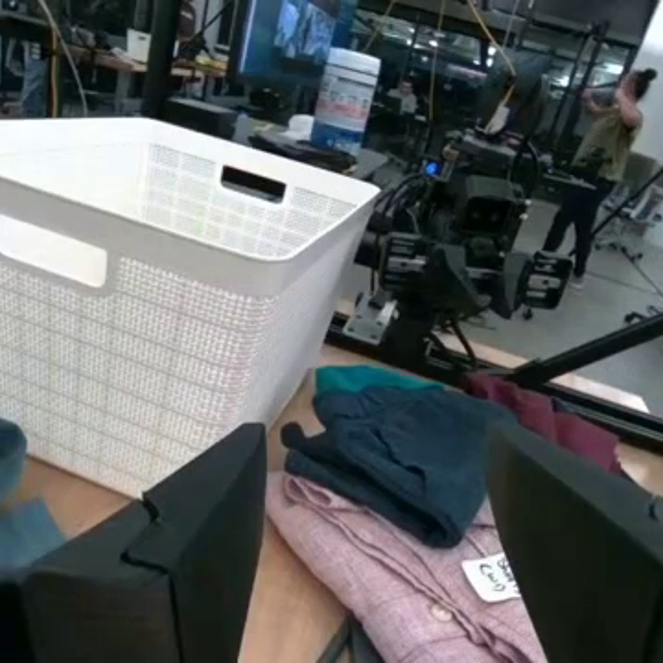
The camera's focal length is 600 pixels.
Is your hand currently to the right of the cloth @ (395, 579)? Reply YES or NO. NO
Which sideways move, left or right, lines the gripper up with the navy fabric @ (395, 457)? right
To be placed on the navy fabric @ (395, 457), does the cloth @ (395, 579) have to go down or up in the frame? up
